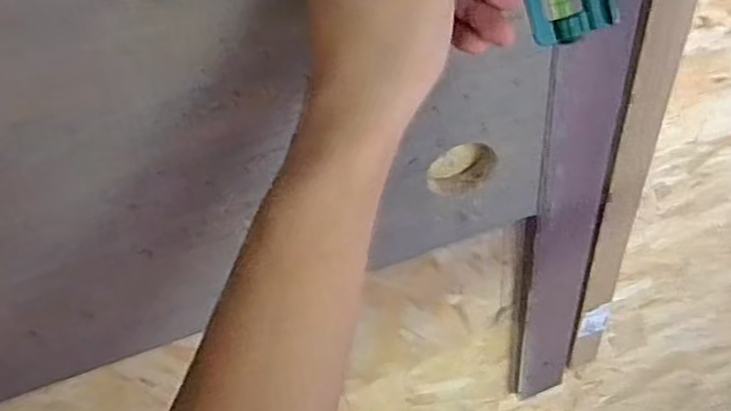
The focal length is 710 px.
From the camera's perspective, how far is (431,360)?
73.9 centimetres

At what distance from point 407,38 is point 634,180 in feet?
1.186

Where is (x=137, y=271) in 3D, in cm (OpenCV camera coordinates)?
(-14.2, 4.2, 46.2)

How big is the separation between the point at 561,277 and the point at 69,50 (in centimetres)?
47.5

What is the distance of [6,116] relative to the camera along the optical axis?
0.354 meters

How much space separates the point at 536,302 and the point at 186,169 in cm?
39.0

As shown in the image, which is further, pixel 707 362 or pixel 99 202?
pixel 707 362

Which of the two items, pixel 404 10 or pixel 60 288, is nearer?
pixel 404 10

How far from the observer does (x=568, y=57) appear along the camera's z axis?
437mm

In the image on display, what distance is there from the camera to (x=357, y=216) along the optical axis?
0.988ft

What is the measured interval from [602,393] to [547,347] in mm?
301

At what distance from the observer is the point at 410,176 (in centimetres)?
48.3

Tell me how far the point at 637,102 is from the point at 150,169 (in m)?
0.334

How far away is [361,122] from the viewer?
0.289m

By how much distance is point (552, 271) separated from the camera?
2.116ft

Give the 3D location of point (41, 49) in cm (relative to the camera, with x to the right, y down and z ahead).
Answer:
(-14.4, -7.0, 33.7)

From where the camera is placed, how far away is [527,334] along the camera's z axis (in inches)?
28.90

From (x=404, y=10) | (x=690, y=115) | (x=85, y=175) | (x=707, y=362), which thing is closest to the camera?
(x=404, y=10)

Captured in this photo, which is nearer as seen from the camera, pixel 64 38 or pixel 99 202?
pixel 64 38

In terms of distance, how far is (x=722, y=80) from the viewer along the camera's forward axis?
543 mm

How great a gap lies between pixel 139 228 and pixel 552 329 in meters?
0.472

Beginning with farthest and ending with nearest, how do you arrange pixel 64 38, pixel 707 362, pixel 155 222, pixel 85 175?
pixel 707 362
pixel 155 222
pixel 85 175
pixel 64 38

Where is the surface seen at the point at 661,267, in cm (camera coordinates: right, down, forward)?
(32.9, 6.8, 75.9)
